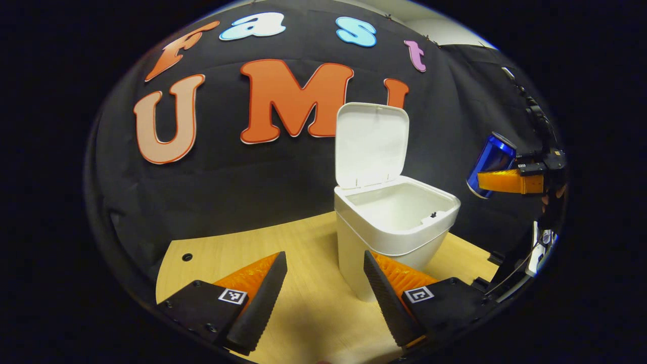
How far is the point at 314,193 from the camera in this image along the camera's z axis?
63.1 centimetres

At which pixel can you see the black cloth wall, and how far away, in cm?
(227,192), 48.2 cm

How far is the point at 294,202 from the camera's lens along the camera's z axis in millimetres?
617

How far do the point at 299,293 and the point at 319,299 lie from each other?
0.055m

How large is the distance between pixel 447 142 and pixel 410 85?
1.219ft

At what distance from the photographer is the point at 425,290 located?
58 mm

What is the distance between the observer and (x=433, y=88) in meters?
0.575

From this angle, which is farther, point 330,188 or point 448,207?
point 330,188

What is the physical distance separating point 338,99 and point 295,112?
0.514 feet

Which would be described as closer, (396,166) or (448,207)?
(448,207)

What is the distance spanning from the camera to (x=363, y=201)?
356 mm

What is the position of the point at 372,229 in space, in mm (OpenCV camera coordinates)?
(64, 64, 198)

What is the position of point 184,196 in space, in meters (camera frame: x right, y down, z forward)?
(-0.485, 0.040, 0.409)

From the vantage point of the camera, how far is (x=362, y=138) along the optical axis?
0.319 m

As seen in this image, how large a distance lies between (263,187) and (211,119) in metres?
0.312

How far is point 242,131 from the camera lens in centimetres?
40.9

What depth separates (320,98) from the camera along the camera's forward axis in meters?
0.448
